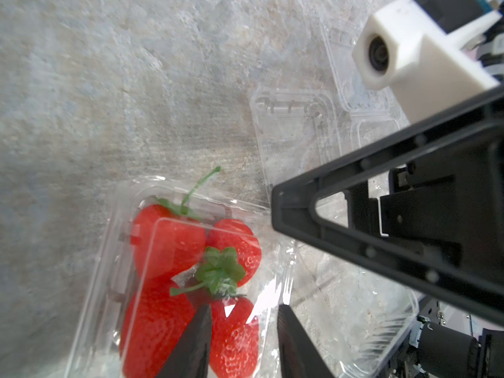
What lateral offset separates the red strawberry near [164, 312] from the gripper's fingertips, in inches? Left: 1.5 inches.
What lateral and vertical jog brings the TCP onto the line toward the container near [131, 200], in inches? Left: 2.7 inches and up: 1.1 inches.
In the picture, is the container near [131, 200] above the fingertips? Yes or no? Yes.
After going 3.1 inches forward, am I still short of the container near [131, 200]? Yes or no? No.
